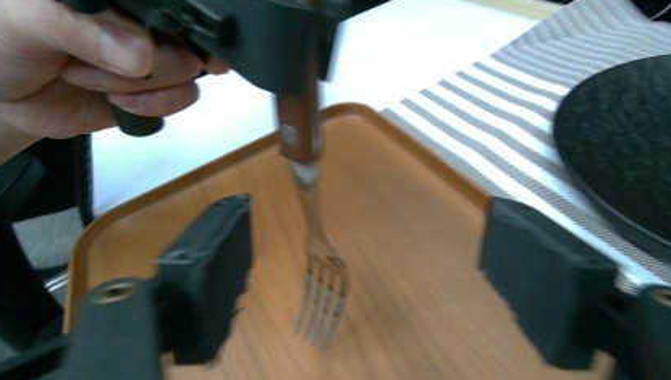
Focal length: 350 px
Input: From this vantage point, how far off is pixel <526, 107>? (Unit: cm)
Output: 29.4 cm.
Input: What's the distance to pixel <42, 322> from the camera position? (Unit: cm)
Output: 42.9 cm.
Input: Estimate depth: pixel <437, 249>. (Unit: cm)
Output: 21.4 cm.
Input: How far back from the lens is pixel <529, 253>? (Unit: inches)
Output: 3.1 in.
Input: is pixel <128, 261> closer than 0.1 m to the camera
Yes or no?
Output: No.
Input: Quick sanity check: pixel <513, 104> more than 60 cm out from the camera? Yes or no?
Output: No.
